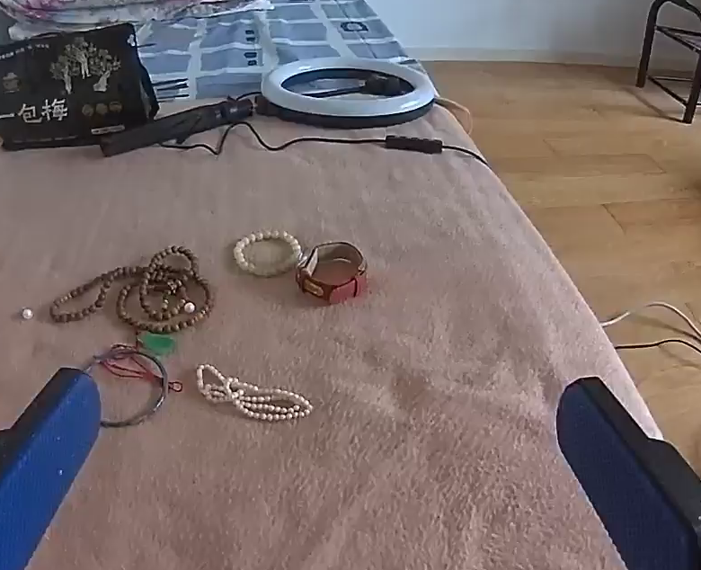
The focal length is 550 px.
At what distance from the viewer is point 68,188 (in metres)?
0.571

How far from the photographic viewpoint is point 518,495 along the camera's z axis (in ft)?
1.046

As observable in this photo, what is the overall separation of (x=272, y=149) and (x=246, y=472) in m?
0.422

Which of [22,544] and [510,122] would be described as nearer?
[22,544]

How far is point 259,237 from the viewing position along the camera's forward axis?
506 mm

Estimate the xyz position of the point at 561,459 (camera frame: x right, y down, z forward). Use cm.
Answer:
(13.9, 11.9, 33.7)

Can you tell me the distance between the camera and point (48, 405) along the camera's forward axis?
94 millimetres

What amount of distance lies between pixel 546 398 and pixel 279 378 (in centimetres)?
19.2

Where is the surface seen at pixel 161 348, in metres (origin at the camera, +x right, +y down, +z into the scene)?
(-0.143, 0.051, 0.404)

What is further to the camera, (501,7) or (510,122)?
(501,7)

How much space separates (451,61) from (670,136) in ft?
2.721

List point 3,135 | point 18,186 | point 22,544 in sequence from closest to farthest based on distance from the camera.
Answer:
point 22,544, point 18,186, point 3,135

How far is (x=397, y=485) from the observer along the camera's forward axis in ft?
1.073

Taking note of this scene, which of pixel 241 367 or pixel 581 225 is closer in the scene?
pixel 241 367

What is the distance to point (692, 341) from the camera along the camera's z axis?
840mm

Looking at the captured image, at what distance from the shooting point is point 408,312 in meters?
0.443

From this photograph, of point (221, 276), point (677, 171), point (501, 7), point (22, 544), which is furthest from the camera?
point (501, 7)

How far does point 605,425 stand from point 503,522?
9.76 inches

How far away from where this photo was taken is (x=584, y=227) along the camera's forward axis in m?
1.095

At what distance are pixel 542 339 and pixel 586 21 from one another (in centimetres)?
190.1

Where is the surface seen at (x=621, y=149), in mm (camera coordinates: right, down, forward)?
(761, -354, 1381)

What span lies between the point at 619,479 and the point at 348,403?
29.3 centimetres

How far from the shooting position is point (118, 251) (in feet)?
1.607
